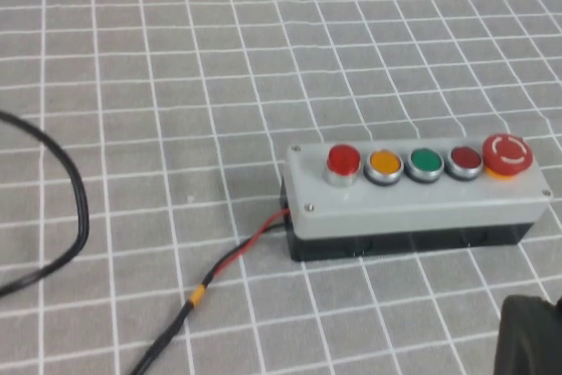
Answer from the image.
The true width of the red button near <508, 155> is 4 centimetres.
